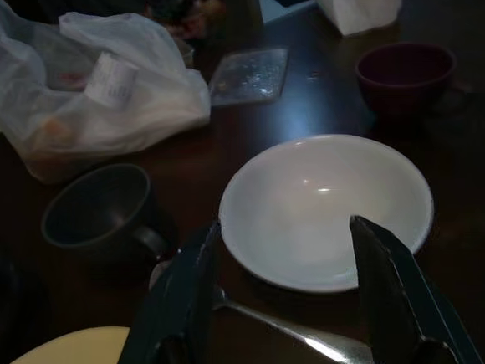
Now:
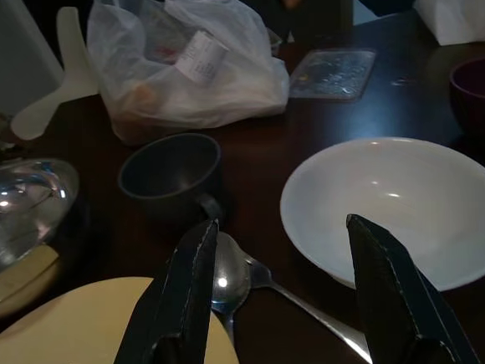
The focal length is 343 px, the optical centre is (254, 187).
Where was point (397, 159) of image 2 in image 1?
[323, 155]
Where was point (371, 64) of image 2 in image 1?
[285, 62]
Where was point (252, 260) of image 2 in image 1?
hidden
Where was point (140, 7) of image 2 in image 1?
[31, 34]
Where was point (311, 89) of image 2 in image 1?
[232, 95]
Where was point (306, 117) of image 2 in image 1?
[231, 124]
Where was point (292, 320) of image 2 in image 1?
[253, 335]
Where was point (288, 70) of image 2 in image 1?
[205, 79]
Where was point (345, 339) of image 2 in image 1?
[306, 341]
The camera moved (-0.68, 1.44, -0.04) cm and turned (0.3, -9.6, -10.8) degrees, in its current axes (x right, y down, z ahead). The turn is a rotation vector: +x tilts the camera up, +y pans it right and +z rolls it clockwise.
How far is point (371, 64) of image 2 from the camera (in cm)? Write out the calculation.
Match in image 1: (285, 62)
Lens distortion: small
With the camera's turn undone = (285, 62) rotated by (-0.3, 9.6, 10.8) degrees = (368, 73)
Parallax in y = 73 - 64 = 9 px, too small to triangulate
Depth by eye: about 52.0 cm
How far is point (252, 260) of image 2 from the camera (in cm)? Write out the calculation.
Match in image 1: hidden, so can't triangulate
Depth by eye: about 27.8 cm
